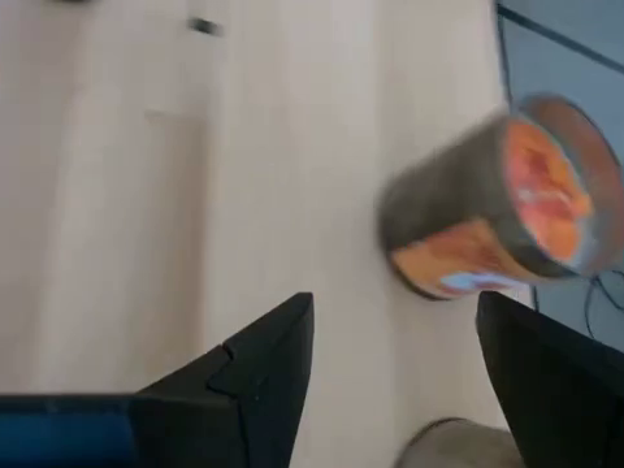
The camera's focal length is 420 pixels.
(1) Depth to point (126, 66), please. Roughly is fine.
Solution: Maybe 0.34m.
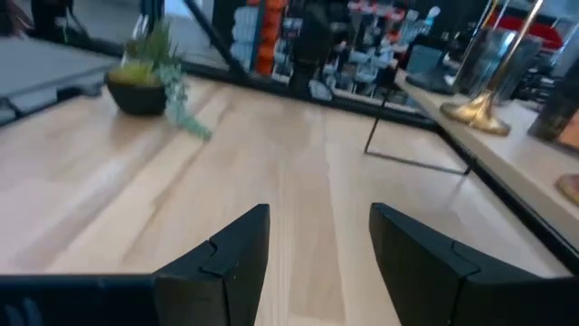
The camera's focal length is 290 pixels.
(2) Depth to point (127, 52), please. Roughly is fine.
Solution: Maybe 0.47m.
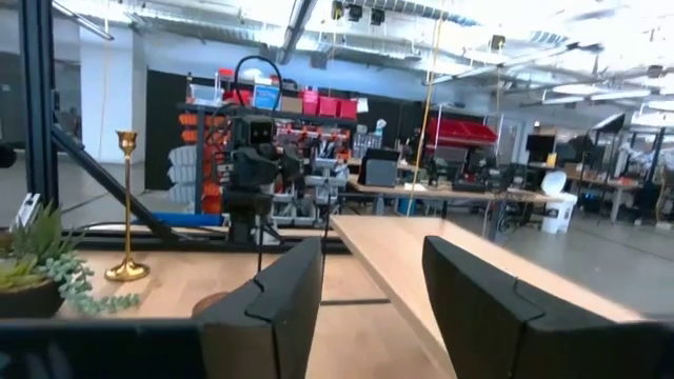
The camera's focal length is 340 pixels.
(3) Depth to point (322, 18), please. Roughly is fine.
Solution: Maybe 4.02m.
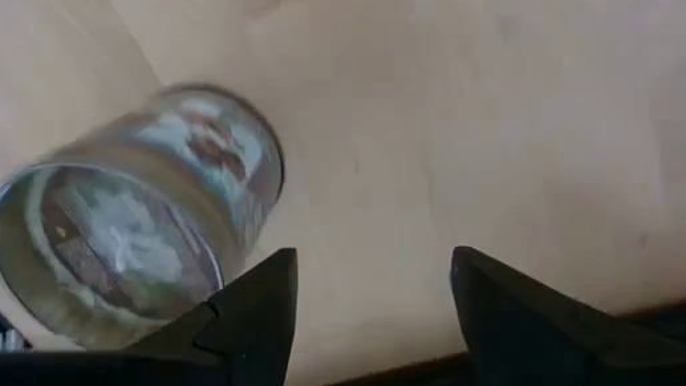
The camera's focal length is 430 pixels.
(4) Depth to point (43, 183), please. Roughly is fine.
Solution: Maybe 0.13m.
